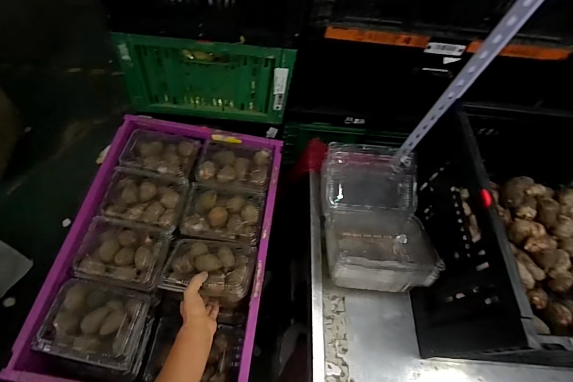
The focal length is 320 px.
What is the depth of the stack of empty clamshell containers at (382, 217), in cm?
61.6
